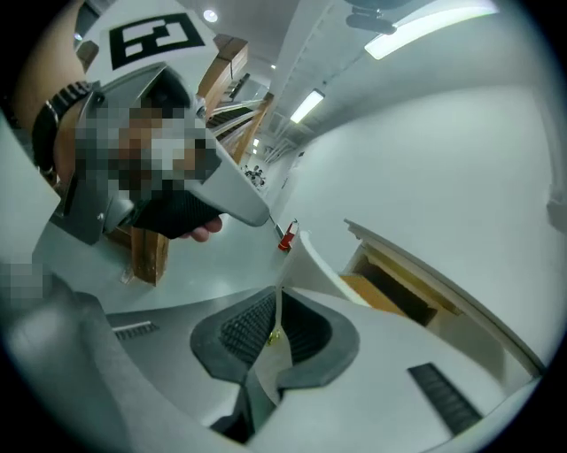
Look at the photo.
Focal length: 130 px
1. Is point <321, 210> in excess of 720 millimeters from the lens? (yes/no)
yes
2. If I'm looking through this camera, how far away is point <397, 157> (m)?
0.845 meters
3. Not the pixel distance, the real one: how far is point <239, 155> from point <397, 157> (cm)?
243.2 centimeters
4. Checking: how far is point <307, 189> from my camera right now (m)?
2.219 meters
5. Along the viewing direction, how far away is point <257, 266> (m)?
1.582 meters
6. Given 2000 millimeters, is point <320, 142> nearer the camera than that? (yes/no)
no
